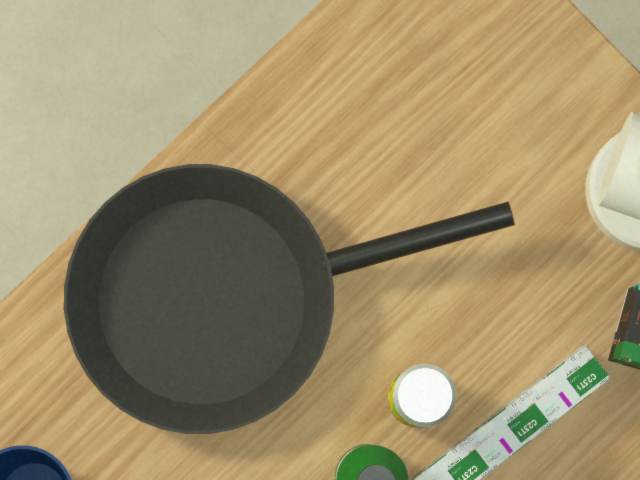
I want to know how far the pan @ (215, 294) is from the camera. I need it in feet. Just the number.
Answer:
5.9
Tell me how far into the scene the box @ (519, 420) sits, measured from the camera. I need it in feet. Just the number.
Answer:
5.7
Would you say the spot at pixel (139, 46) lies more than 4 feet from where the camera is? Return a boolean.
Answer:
true
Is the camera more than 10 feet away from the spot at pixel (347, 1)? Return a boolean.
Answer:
false
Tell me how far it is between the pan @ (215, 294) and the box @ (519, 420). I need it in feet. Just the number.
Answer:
1.0
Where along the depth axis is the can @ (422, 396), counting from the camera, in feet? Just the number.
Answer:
5.4
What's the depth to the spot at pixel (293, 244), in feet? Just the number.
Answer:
5.9
